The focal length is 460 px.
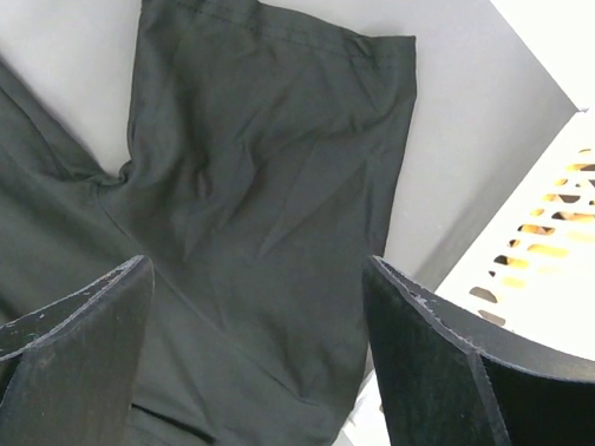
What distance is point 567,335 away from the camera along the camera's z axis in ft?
0.732

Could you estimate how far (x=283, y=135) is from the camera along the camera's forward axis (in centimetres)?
25.6

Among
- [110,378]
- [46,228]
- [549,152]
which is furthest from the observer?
[549,152]

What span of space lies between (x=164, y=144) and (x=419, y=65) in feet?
0.524

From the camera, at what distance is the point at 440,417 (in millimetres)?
88

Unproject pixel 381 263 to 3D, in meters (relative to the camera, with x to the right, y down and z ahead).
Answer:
(0.024, 0.012, 0.137)

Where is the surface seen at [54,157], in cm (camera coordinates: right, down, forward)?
(-12.0, -3.2, 21.9)

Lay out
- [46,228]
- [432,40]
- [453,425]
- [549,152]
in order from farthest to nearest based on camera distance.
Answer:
[549,152]
[432,40]
[46,228]
[453,425]

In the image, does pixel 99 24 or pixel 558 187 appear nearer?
pixel 99 24

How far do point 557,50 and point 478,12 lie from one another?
54 millimetres

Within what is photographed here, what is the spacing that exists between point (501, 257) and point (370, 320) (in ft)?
0.580

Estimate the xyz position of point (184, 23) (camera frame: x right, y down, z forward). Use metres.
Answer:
(-0.057, -0.101, 0.226)

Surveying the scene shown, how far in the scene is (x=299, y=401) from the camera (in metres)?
0.266

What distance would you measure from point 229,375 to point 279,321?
0.135ft

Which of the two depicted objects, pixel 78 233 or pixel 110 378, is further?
pixel 78 233

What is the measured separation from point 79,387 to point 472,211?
0.266 meters

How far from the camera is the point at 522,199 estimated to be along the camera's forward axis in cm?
30.0

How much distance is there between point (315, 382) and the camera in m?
0.267

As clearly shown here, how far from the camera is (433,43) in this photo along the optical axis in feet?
0.918

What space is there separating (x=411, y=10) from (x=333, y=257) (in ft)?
0.505

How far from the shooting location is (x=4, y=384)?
61 mm

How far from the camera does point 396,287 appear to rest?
11.7 centimetres
